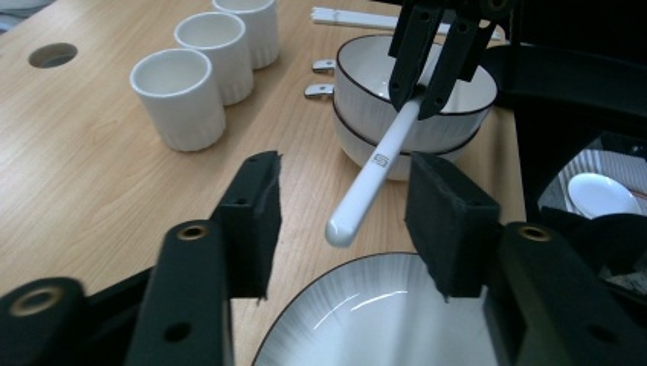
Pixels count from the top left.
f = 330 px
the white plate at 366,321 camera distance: 20 cm
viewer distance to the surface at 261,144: 31 cm
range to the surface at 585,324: 5 cm
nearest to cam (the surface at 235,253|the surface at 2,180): the surface at 235,253
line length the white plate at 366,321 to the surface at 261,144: 18 cm
